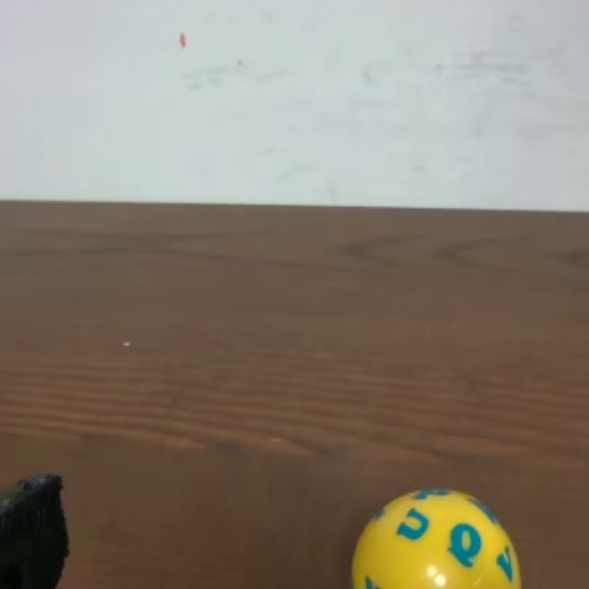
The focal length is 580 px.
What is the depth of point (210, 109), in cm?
57.4
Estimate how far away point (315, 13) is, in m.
0.515
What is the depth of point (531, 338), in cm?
41.6
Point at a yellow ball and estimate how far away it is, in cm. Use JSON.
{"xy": [433, 557], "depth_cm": 20.2}
